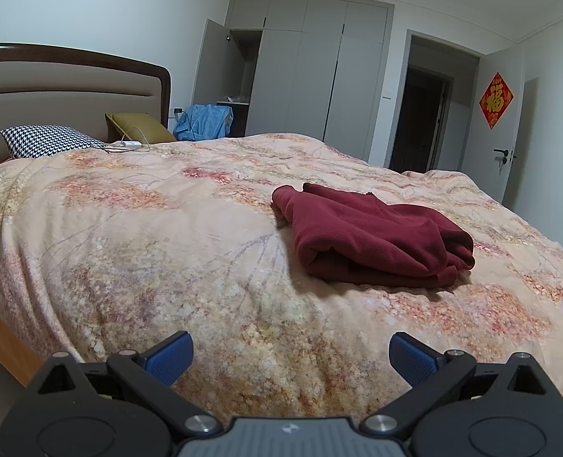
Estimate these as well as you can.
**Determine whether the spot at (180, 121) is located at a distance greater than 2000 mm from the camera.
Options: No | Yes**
Yes

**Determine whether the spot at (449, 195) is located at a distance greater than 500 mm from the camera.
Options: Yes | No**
Yes

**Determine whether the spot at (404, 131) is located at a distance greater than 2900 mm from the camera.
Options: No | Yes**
Yes

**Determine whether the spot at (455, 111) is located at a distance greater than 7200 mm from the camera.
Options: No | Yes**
No

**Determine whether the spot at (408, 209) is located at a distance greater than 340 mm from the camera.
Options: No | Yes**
Yes

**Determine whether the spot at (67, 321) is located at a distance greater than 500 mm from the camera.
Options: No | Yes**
No

